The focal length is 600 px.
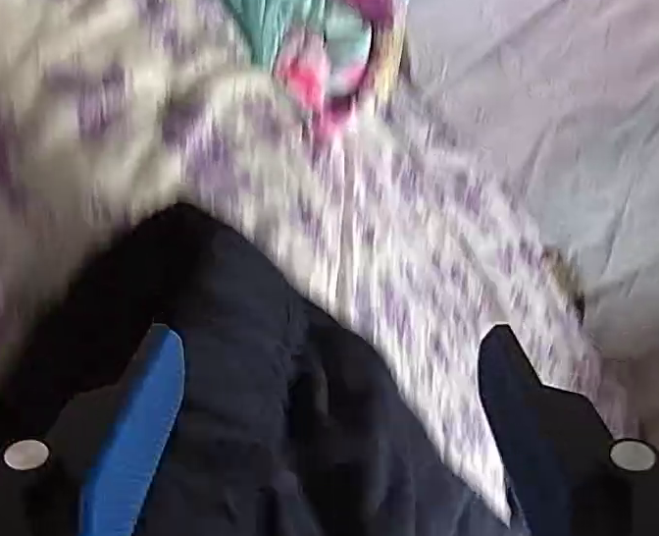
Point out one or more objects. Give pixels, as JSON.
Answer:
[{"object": "pants", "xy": [296, 526]}]

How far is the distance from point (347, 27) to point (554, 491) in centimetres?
39.9

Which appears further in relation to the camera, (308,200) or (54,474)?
(308,200)

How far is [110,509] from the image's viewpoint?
0.079 m

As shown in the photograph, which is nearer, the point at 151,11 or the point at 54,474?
the point at 54,474

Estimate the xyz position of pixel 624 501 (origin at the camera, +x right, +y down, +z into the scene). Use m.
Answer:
(0.040, 0.033, 0.072)

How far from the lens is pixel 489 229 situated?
2.795 feet

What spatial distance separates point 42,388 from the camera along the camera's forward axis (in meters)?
0.145

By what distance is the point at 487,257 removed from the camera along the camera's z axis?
0.843 meters

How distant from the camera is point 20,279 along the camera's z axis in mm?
157

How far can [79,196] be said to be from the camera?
198mm

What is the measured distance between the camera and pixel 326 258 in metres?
0.382

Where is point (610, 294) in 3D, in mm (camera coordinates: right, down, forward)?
(508, 60, 1012)

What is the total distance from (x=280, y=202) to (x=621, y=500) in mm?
293

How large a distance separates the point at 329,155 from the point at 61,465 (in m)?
0.406

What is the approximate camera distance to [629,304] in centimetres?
102.7

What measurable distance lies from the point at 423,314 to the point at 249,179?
316 millimetres

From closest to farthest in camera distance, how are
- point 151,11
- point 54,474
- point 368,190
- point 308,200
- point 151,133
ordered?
point 54,474 < point 151,133 < point 151,11 < point 308,200 < point 368,190
